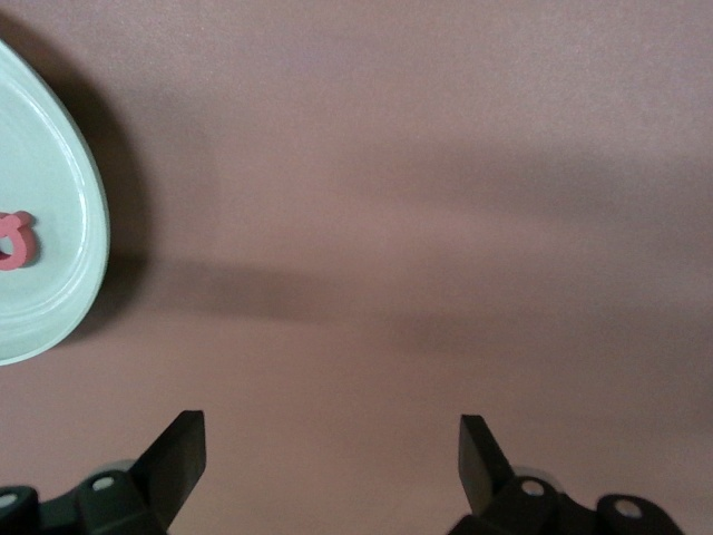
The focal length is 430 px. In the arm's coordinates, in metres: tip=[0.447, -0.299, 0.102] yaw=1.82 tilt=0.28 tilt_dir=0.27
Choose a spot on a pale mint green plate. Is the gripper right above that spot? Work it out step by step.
Pale mint green plate: pixel (50, 181)
Where the gripper would land: (341, 308)
Error right in the picture: about -0.155 m
Error up in the picture: about 0.083 m
Picture right, in the arm's axes = (cos(yaw), sin(yaw)) = (cos(1.82), sin(1.82)) = (-0.247, 0.969)
Picture up, in the arm's axes = (-sin(yaw), cos(yaw)) = (-0.969, -0.247)
Move = error right * picture right + error up * picture up = -0.155 * (-0.247, 0.969) + 0.083 * (-0.969, -0.247) = (-0.042, -0.171) m
New position = tip + move = (0.447, -0.299) + (-0.042, -0.171) = (0.405, -0.470) m
Length of the move = sqrt((-0.042)^2 + (-0.171)^2) = 0.176 m
Lined up (within 0.02 m)? 0.176 >= 0.02, so no
